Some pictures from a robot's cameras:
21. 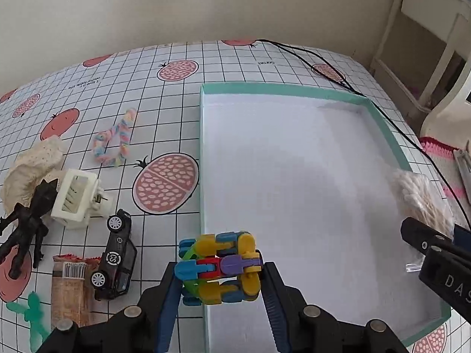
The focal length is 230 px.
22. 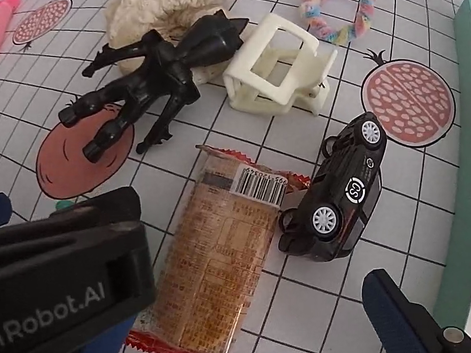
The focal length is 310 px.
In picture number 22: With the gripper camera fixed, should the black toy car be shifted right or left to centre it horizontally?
left
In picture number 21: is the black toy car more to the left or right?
left
